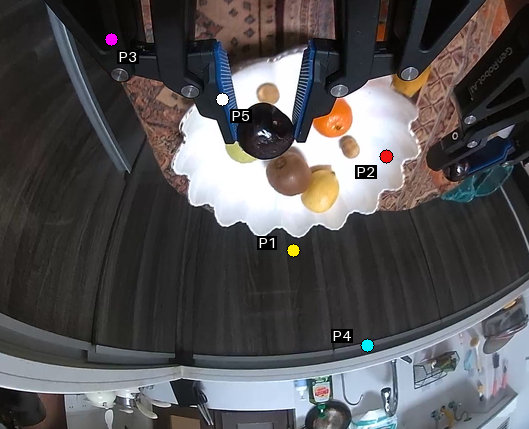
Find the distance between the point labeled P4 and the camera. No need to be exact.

Its depth is about 57cm.

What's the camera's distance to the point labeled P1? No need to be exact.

It's about 75cm away.

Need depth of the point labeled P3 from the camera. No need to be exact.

The point labeled P3 sits about 4cm away.

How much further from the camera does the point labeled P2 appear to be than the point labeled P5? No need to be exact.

20cm farther.

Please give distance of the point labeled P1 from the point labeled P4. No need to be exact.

They're about 39cm apart.

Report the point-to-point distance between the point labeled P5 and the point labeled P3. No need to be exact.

Straight line: 5cm.

